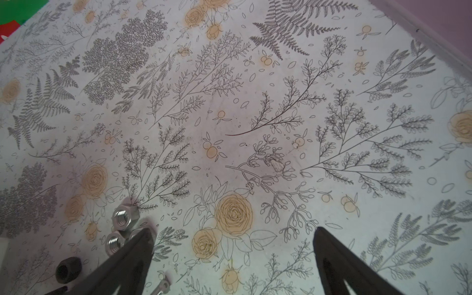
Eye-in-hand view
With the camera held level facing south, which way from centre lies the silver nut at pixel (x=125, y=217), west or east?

East

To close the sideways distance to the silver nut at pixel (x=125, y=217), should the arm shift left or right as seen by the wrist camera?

Left

